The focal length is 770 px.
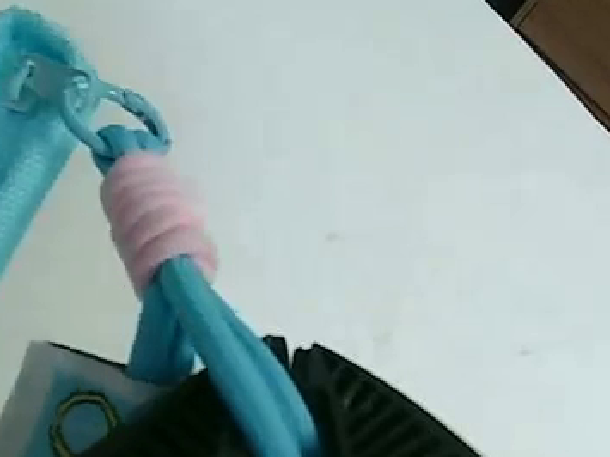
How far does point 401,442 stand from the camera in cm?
10.6

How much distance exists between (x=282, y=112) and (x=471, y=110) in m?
0.11

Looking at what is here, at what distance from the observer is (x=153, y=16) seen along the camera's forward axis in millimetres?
428

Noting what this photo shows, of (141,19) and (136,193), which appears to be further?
(141,19)

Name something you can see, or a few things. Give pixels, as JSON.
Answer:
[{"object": "small white paper tag", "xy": [62, 432]}]

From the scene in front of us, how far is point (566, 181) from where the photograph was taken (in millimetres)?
450

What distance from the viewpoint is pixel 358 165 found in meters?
0.42

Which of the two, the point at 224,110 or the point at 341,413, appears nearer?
the point at 341,413

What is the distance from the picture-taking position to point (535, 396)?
0.39 m

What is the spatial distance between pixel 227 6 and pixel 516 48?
0.591ft

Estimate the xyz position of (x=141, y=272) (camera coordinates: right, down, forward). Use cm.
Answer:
(-2.8, 0.8, 13.5)

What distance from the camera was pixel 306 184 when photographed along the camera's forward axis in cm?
40.7

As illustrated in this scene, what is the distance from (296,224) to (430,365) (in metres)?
0.10

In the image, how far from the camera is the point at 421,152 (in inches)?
17.06

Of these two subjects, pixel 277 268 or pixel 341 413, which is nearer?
pixel 341 413

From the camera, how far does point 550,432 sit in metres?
0.38

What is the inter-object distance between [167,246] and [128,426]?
0.03 meters

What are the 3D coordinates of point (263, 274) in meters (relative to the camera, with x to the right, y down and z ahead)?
(-0.020, 0.022, 0.380)
